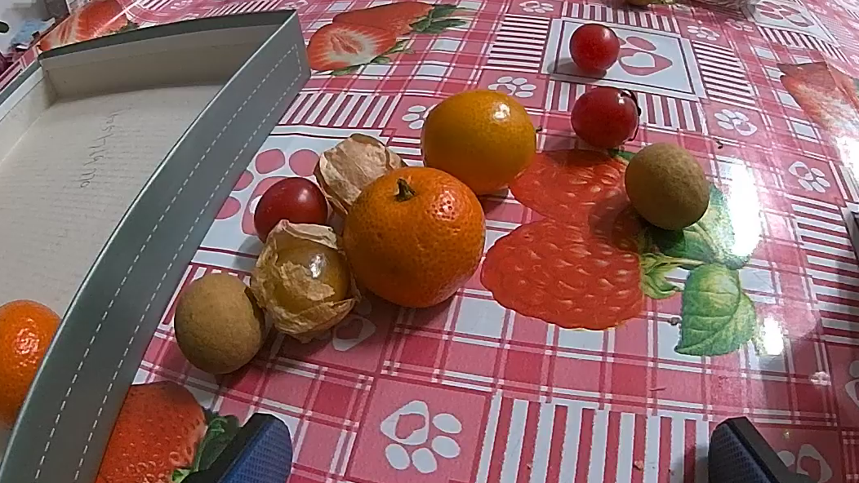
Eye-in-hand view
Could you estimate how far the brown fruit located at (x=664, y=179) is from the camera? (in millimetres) 140 millimetres
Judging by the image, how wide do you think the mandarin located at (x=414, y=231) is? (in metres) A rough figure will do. 0.03 metres
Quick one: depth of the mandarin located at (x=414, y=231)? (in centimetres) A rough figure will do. 12 centimetres
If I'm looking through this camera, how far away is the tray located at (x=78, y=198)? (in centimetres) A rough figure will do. 16 centimetres
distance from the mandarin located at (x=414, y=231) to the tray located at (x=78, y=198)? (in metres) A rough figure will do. 0.17 metres
